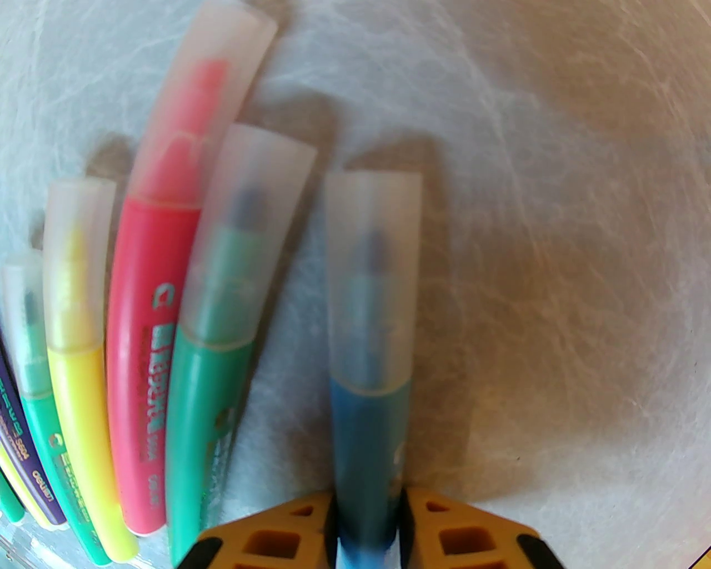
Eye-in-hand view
### If a plate must go to the right of both the cap at <371, 208> and the yellow pen at <80, 204> in the image, which one must it go beside, the cap at <371, 208> or the yellow pen at <80, 204>?
the cap

### To push the yellow pen at <80, 204> toward the cap at <371, 208>, which side of the yellow pen at <80, 204> does my hand go on, left or right, from the camera's view?
left

